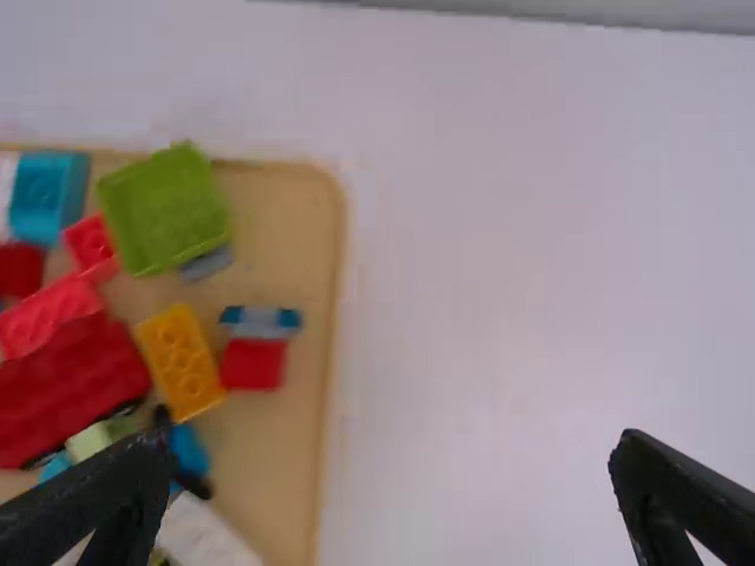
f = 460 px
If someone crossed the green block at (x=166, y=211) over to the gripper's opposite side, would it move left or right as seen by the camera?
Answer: right
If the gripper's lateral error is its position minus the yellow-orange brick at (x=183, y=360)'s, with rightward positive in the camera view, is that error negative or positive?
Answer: positive
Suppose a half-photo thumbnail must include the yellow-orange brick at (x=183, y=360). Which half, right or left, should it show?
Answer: left
